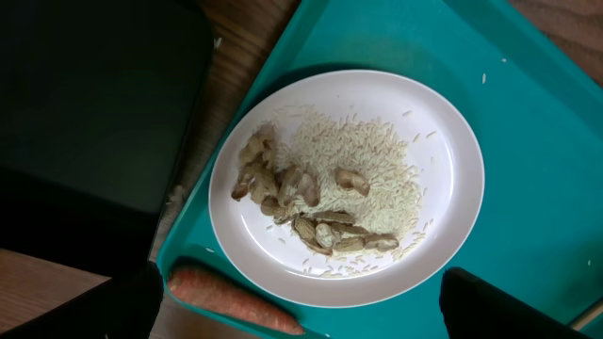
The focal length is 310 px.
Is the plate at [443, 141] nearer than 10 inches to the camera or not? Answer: yes
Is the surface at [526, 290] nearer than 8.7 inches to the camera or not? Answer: no
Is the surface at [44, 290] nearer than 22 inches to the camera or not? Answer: yes
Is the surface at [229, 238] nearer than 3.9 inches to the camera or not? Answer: no
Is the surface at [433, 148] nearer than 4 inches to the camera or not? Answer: no
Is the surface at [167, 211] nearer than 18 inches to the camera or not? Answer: yes
